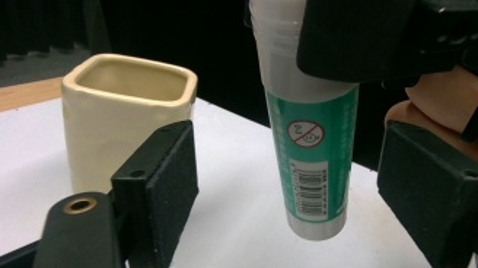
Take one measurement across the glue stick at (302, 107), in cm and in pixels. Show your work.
True span ~ 2.5 cm
Edges: (269, 114), (358, 98)
Apparent span = sqrt((358 - 269)**2 + (114 - 98)**2) = 90 px
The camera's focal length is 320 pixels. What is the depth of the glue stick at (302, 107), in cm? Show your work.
Distance from the camera = focal length * true span / apparent span = 320 * 2.5 / 90 = 8.9 cm
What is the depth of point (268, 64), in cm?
7.8
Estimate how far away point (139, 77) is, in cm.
26.3
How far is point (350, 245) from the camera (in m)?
0.28
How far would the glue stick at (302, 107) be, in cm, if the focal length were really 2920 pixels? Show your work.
Distance from the camera = focal length * true span / apparent span = 2920 * 2.5 / 90 = 81.1 cm
